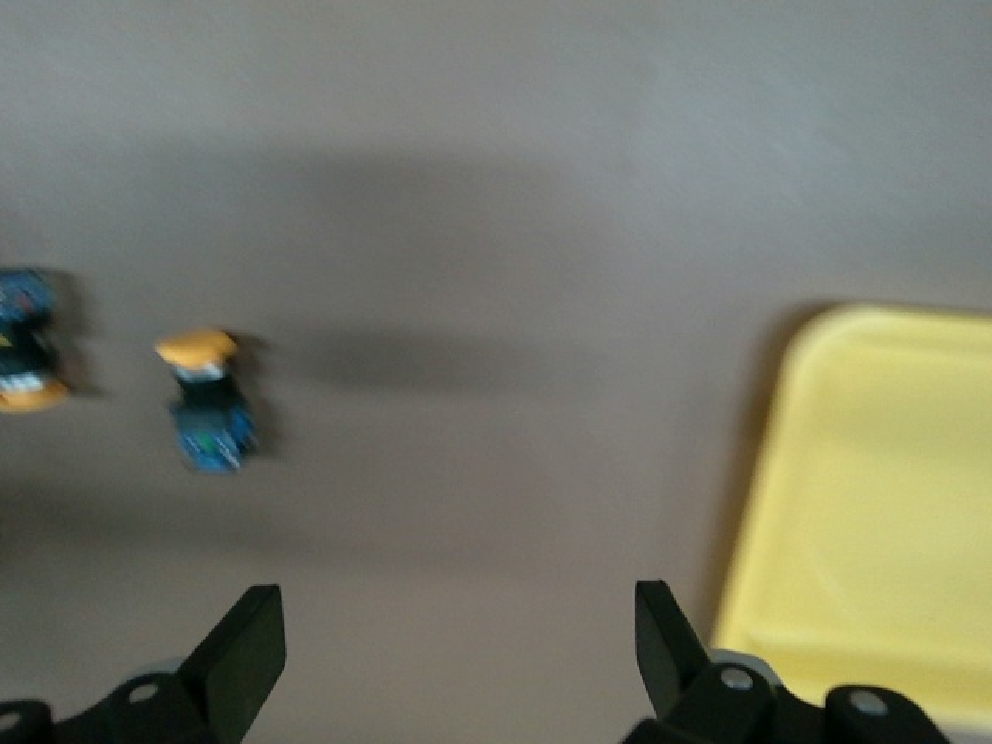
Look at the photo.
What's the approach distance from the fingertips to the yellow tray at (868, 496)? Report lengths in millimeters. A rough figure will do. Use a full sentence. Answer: The forward offset of the yellow tray at (868, 496) from the gripper's fingertips along the approach axis is 195 mm.
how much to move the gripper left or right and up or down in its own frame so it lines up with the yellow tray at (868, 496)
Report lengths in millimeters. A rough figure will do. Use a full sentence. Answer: To center the yellow tray at (868, 496) on the tool axis, the gripper moves 238 mm right and 38 mm down.
